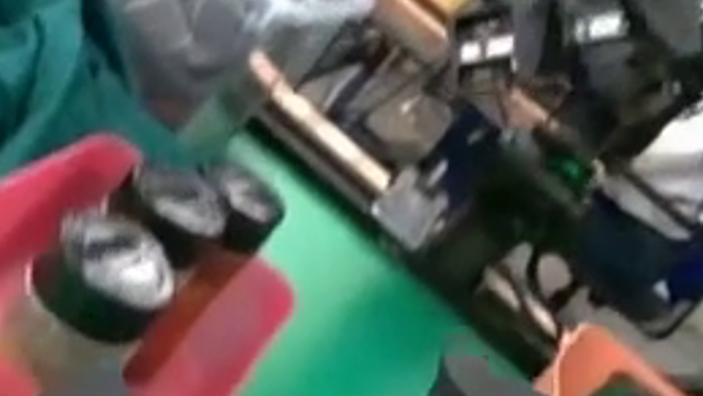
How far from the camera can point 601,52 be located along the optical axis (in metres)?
0.553

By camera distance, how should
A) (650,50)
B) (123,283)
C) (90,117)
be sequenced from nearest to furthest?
(123,283)
(90,117)
(650,50)

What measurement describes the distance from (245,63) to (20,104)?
16.2 cm

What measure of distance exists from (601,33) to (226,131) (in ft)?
0.943

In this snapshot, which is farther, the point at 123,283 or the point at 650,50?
the point at 650,50

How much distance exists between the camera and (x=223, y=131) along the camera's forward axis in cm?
68.8

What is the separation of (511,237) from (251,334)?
364 millimetres

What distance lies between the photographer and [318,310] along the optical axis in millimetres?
593

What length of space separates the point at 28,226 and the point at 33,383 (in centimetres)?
13.8

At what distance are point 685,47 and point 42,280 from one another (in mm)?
386

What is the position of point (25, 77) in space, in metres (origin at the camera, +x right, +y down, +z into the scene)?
(-0.163, -0.061, 0.423)

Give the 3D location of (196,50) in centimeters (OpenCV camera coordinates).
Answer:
(-9.5, -9.0, 53.1)

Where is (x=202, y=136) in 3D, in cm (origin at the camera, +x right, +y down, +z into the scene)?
(-10.9, -4.4, 63.1)

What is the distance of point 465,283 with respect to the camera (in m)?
0.767

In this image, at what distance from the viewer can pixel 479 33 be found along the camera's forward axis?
0.592 metres

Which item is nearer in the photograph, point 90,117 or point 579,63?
point 90,117

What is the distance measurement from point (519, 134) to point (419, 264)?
5.33 inches

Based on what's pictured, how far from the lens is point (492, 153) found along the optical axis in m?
0.720

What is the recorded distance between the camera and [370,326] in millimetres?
625

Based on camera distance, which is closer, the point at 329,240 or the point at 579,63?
the point at 579,63

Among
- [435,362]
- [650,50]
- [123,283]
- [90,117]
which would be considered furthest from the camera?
[435,362]

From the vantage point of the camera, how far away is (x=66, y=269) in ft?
0.843

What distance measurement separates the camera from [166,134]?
0.508 meters
